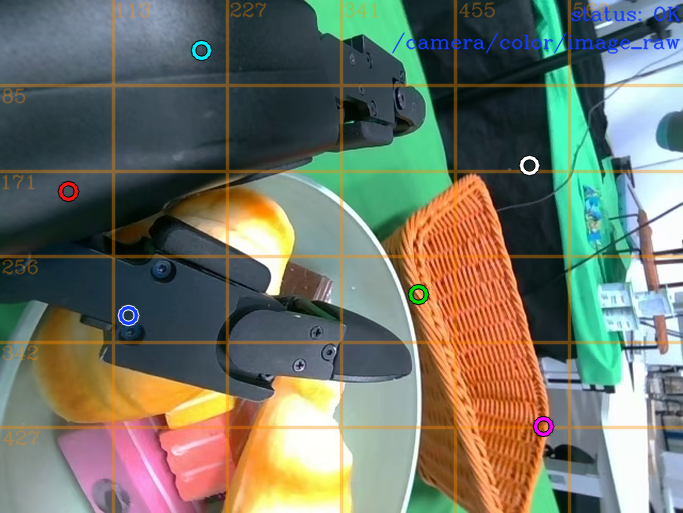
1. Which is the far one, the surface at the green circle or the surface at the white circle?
The surface at the white circle
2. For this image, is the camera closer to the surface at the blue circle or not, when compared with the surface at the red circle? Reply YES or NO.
NO
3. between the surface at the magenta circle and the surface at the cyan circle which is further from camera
The surface at the magenta circle
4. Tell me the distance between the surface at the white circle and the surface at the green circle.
65.1 centimeters
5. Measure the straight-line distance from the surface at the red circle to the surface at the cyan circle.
3.3 centimeters
